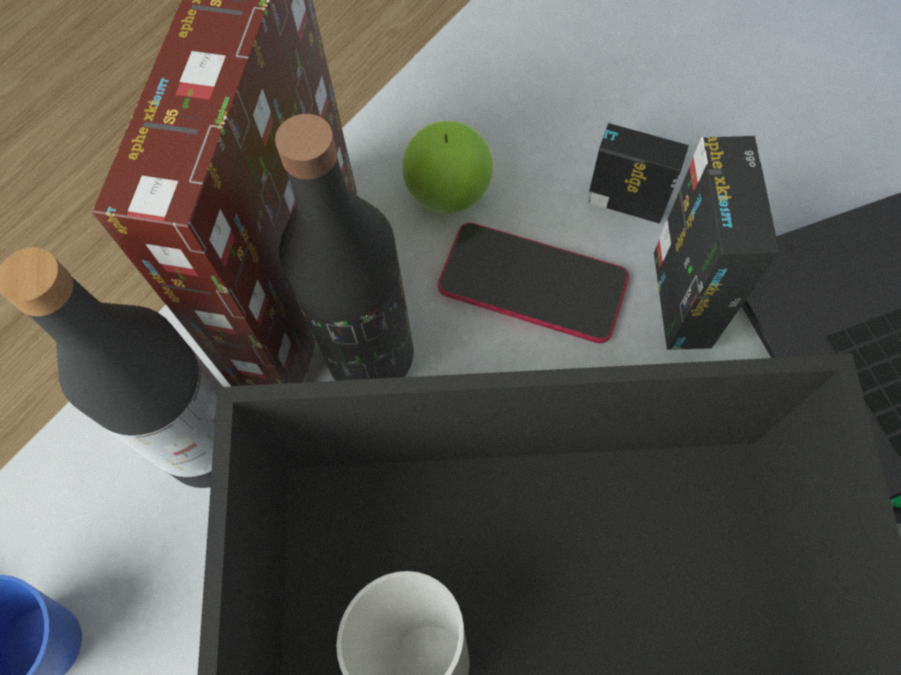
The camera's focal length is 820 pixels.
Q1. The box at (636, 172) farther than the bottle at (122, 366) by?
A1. Approximately 8.8 inches

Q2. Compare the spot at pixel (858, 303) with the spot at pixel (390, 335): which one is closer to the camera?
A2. The spot at pixel (390, 335)

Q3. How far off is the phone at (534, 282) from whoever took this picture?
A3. Approximately 28.3 inches

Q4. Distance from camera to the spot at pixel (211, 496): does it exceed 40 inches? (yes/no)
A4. No

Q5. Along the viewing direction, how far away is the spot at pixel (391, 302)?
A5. Approximately 22.3 inches

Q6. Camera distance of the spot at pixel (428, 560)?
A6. Approximately 24.9 inches

